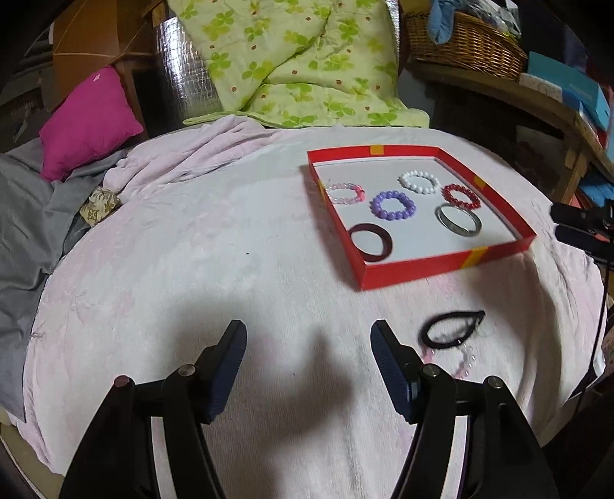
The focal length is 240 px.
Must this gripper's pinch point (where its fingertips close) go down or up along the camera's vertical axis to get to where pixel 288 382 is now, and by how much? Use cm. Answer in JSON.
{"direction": "down", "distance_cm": 5.3}

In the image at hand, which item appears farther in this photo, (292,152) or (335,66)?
(335,66)

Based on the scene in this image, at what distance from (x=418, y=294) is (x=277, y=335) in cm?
12.9

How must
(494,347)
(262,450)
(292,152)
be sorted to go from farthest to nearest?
(292,152) → (494,347) → (262,450)

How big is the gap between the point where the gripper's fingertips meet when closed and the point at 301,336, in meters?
0.06

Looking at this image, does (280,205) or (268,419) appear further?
(280,205)

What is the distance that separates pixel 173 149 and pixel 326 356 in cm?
56.6

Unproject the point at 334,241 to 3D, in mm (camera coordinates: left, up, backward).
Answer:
(-30, 24, -256)

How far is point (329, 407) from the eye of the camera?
0.471ft

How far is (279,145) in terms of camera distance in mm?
508

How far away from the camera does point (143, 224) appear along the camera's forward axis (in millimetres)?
325

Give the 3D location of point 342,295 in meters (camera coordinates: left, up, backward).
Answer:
(-0.032, -0.028, -0.207)

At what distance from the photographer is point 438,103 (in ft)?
2.70

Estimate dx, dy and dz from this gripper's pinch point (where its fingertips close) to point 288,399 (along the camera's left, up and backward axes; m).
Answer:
(0.013, -0.063, -0.019)

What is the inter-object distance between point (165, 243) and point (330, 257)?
8.63 inches

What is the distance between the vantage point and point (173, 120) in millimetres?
771

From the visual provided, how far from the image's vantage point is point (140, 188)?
1.497ft

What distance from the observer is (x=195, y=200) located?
348mm

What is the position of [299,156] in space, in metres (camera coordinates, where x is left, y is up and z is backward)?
(0.015, 0.211, -0.432)

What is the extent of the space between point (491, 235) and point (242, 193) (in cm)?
36.1

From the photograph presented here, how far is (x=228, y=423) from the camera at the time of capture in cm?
13.7

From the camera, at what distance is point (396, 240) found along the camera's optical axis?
0.772 feet

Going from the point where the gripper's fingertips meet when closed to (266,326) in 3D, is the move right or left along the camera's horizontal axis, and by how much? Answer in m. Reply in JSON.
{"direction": "left", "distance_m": 0.034}

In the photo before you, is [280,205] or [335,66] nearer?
[280,205]

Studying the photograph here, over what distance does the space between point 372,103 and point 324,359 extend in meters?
0.85

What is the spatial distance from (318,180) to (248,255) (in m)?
0.14

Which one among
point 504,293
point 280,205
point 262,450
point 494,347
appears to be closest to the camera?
point 262,450
